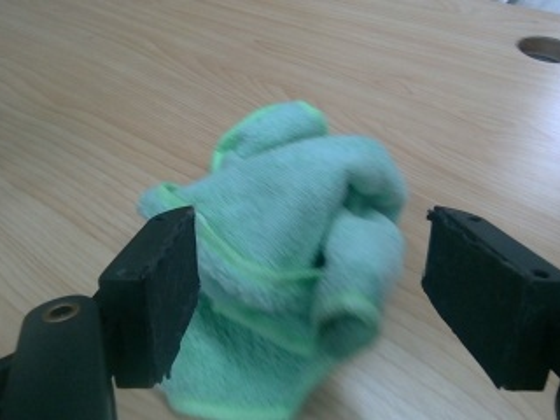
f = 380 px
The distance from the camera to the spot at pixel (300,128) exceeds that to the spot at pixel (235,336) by 1.2 inches.
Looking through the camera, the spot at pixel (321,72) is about 12.4 inches away.
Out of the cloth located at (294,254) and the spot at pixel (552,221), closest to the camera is the cloth located at (294,254).
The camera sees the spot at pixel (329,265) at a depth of 5.3 inches.
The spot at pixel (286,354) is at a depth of 6.0 inches.
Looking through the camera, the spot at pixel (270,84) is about 12.0 inches away.
